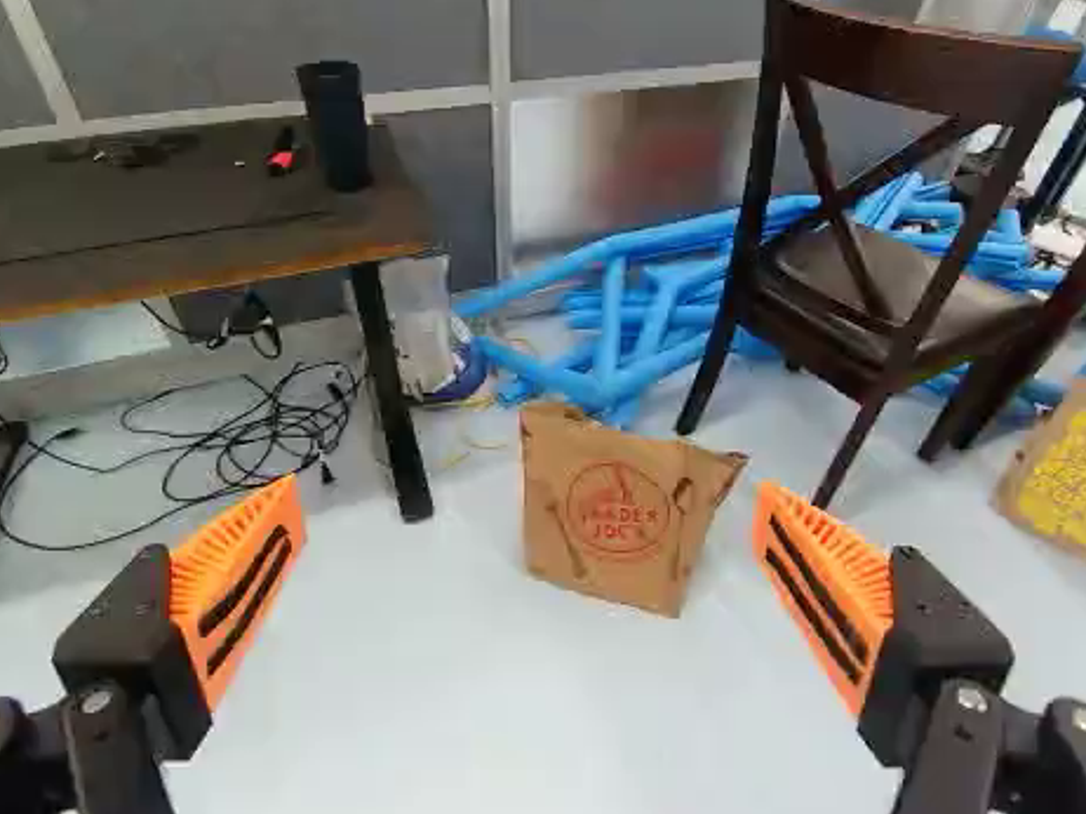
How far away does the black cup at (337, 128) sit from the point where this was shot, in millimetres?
805 mm

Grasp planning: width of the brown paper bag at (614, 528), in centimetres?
32.4 cm

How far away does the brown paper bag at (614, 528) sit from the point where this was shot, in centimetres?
99.6 cm

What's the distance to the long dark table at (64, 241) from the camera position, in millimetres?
743 mm

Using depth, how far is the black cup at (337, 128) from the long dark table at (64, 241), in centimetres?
38.9 cm

